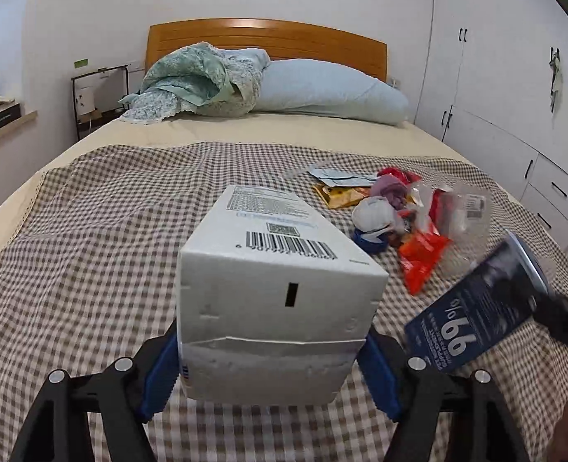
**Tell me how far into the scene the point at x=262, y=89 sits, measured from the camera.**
approximately 99.4 cm

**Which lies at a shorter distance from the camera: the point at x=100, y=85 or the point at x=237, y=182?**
the point at x=237, y=182

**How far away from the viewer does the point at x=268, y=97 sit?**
approximately 100.9 cm

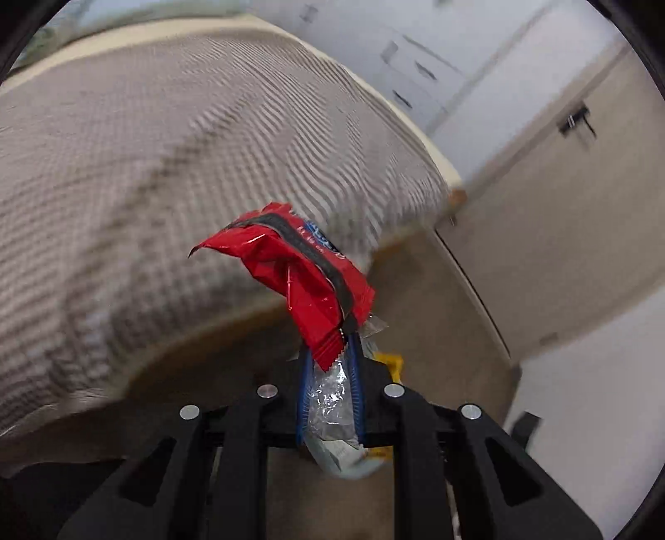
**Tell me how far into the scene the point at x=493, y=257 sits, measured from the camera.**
approximately 101.2 cm

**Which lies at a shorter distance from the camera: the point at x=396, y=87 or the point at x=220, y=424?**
the point at x=220, y=424

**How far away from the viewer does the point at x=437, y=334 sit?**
approximately 91.6 cm

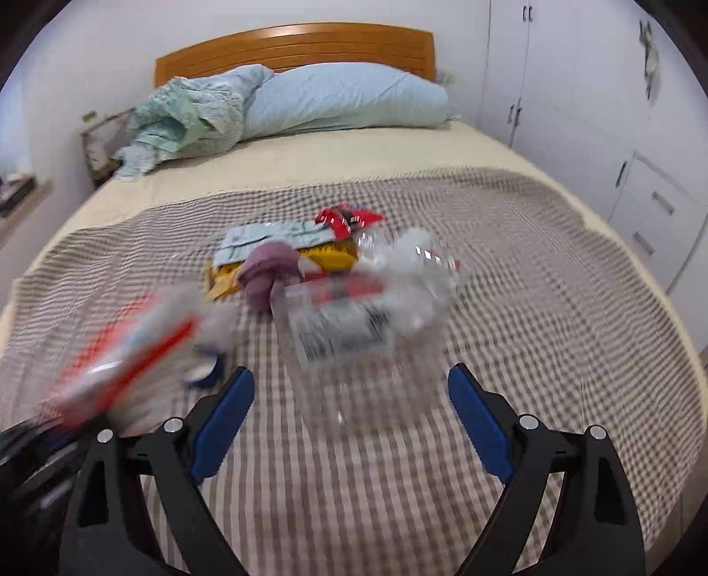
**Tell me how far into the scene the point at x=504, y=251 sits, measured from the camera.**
approximately 38.1 cm

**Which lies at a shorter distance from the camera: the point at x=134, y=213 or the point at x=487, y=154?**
the point at x=134, y=213

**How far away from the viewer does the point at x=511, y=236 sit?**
approximately 41.2 cm

